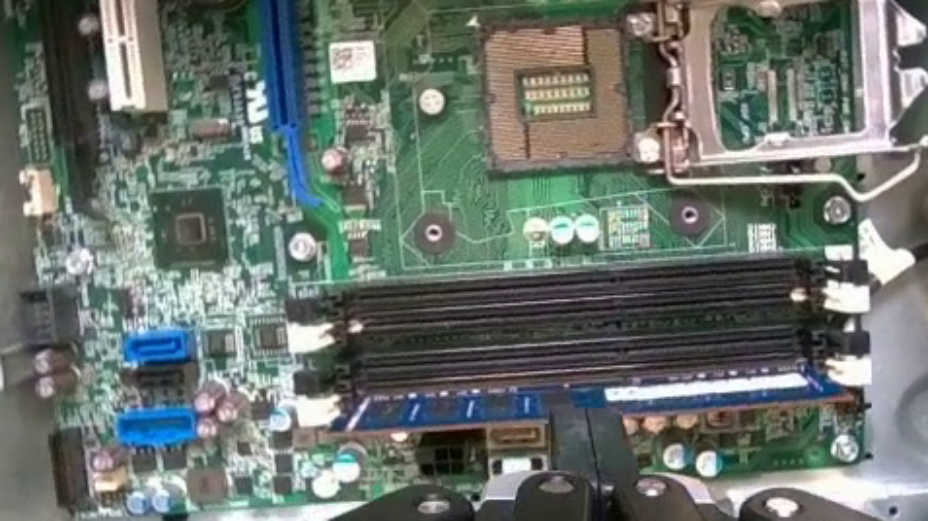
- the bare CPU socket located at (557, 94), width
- approximately 3.9 cm
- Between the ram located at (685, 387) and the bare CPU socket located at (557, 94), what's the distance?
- approximately 8.9 cm
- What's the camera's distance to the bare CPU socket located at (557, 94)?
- approximately 22.0 cm
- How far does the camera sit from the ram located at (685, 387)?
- approximately 20.6 cm
